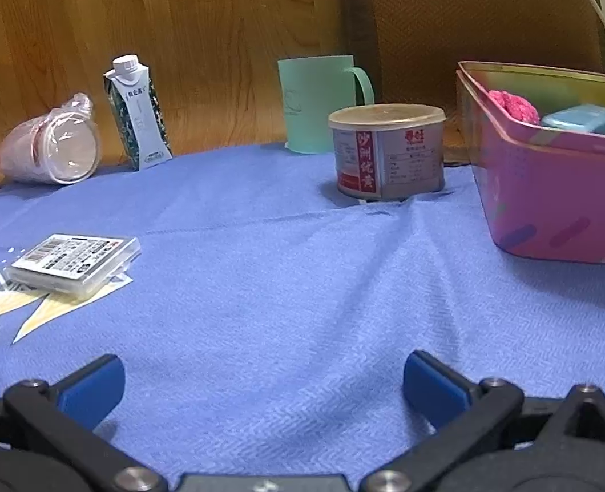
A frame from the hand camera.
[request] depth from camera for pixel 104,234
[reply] 28.0 cm
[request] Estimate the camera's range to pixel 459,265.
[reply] 19.9 cm
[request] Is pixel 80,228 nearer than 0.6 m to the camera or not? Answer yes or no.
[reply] Yes
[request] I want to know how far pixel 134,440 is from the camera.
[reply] 12.8 cm
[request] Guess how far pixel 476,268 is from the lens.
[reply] 19.6 cm
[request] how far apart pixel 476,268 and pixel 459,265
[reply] 0.9 cm
